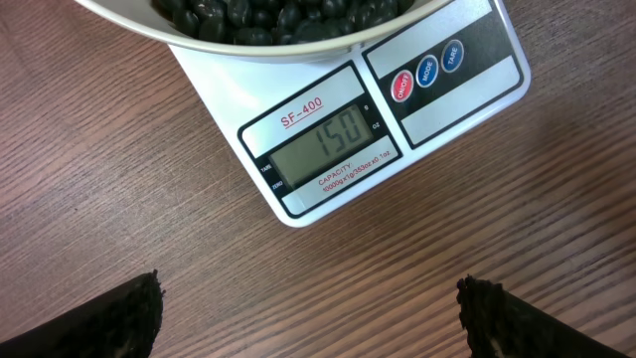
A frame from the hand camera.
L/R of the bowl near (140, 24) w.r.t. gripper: left
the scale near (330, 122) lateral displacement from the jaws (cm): right 0.6
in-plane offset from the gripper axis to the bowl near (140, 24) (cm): left 4.2 and up 7.2
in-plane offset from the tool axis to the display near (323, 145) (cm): right 0.3 and up 1.5
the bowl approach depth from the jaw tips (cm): 1.4
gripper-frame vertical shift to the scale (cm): up 2.6
